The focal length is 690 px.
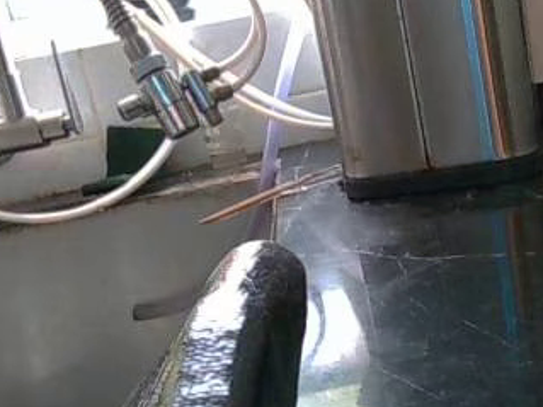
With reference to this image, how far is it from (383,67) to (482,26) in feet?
0.184

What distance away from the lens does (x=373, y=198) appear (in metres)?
0.388

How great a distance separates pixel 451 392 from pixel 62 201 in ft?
1.638

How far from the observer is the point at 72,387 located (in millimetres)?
638

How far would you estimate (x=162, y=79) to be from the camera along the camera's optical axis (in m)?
0.455

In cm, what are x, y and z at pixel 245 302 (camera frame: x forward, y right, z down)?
(7.8, -0.3, 1.1)

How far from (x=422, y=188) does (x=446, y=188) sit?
0.013m

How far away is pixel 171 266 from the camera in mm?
608

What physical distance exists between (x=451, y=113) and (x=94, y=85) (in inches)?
14.68

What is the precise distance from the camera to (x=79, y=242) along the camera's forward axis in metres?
0.608

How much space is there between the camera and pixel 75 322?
625 millimetres

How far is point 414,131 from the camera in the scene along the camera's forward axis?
36.9 cm

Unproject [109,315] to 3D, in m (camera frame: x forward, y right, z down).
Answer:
(0.621, -0.141, 0.099)

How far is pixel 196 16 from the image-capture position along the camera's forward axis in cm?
64.2

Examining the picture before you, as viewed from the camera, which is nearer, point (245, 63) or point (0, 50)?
point (245, 63)

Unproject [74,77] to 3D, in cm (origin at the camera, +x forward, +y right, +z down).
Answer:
(62.0, -17.0, -11.0)

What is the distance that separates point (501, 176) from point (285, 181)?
0.168 meters

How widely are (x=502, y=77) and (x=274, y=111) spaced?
0.232 metres

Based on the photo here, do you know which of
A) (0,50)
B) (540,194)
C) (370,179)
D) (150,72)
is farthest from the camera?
(0,50)

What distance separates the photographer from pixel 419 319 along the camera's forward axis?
217mm

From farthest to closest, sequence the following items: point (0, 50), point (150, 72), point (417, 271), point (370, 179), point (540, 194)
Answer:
1. point (0, 50)
2. point (150, 72)
3. point (370, 179)
4. point (540, 194)
5. point (417, 271)

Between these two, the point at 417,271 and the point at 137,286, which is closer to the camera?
the point at 417,271

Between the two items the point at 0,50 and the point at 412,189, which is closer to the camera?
the point at 412,189
